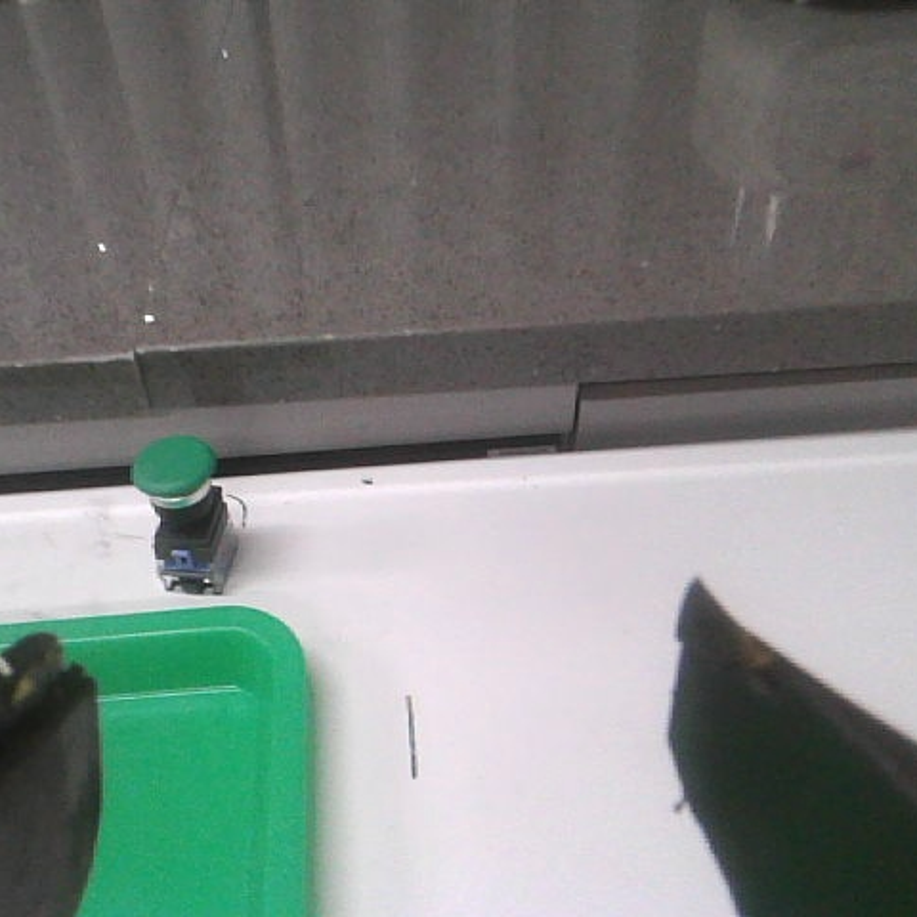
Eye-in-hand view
(1) If a curtain were drawn across the photo starting from the left edge, would the green button at (174, 467) be hidden before the centre is?
Solution: yes
(2) Suppose the left side of the image were blacked out. Would the part of the green tray at (203, 688) be hidden?
Solution: yes
